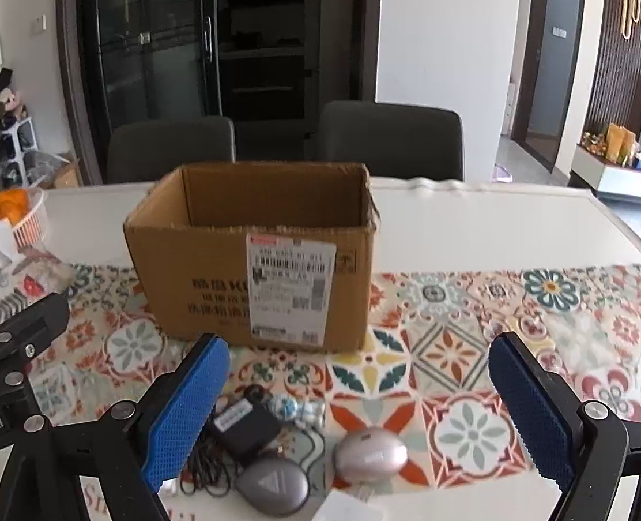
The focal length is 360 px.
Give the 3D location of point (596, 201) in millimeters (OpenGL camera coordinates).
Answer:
(639, 131, -636)

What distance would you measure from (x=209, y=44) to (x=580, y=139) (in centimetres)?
259.9

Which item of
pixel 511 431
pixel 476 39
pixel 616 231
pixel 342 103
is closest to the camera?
pixel 511 431

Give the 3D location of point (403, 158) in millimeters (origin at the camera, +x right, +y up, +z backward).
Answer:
(203, 250, -835)

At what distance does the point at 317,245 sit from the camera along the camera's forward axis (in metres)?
0.28

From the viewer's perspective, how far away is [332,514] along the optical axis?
224 mm

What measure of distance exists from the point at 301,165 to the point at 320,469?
316mm

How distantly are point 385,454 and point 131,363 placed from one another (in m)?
0.29

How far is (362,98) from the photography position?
1.36 meters

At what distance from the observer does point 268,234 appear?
28.2 centimetres

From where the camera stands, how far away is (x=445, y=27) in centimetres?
114.9

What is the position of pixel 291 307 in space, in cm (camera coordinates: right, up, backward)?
(-2.7, -4.3, -32.9)

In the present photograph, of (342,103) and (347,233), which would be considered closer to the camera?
(347,233)

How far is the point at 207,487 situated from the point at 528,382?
0.29 metres

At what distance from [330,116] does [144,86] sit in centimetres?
120.6

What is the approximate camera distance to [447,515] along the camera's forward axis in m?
0.23

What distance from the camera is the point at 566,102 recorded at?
2.18m

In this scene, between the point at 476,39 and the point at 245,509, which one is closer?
the point at 245,509

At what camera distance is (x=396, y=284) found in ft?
1.50

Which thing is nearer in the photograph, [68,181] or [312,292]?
[312,292]

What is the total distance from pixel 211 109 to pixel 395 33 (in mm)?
894

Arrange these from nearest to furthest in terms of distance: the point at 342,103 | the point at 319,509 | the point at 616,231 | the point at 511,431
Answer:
the point at 319,509 < the point at 511,431 < the point at 616,231 < the point at 342,103

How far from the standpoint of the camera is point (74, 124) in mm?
1444
